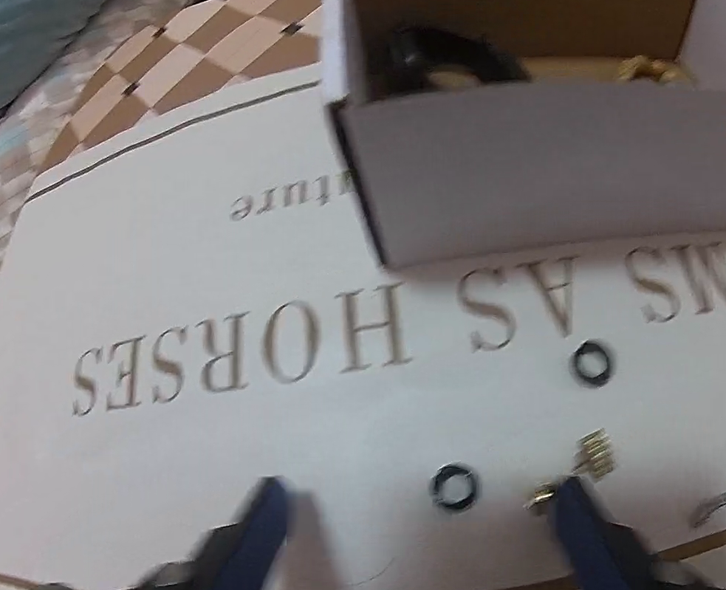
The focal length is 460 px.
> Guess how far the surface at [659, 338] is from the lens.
12.4 cm
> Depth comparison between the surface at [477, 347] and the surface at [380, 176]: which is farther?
The surface at [477, 347]
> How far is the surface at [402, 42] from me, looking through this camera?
16.5 cm
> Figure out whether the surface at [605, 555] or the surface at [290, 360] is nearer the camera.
The surface at [605, 555]
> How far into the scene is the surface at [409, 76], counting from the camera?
16.2 cm
